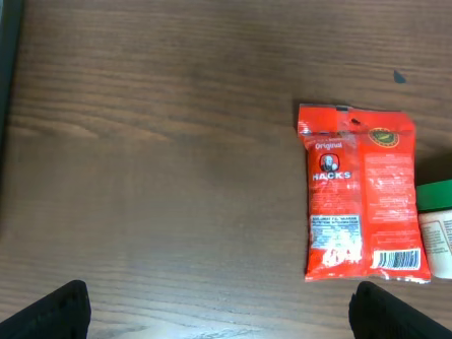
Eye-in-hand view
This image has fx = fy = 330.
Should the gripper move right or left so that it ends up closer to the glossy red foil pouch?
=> right
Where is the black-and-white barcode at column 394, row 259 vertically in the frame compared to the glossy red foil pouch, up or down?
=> down
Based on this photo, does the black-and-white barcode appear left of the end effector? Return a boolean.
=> false
